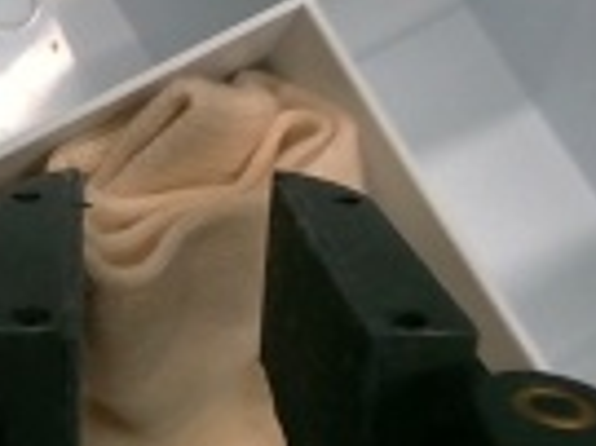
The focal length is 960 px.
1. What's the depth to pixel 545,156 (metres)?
Approximately 0.192 m
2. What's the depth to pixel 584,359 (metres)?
Approximately 0.183 m
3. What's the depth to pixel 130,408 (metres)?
Approximately 0.104 m
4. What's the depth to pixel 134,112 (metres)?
Approximately 0.110 m
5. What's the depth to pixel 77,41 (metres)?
Approximately 0.167 m
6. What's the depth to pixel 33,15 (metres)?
Approximately 0.166 m
